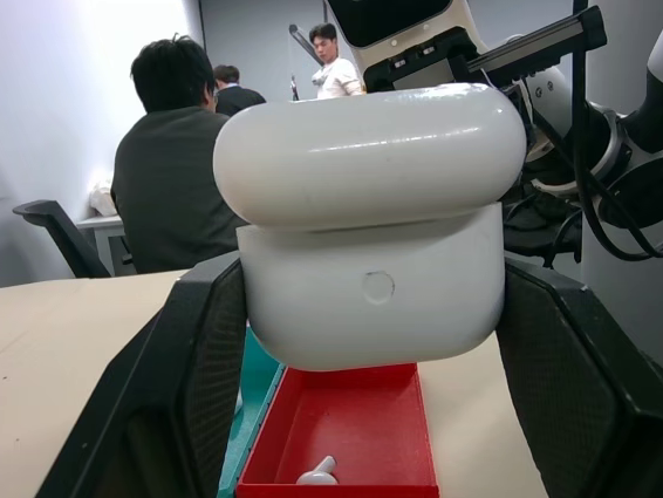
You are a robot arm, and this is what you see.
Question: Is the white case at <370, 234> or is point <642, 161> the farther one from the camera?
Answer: point <642, 161>

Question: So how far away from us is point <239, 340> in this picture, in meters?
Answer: 0.088

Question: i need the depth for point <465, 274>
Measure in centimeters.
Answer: 8.5

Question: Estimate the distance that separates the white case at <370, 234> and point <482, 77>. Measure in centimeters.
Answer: 9.9

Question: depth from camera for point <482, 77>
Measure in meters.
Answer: 0.154

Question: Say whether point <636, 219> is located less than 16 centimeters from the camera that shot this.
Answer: no

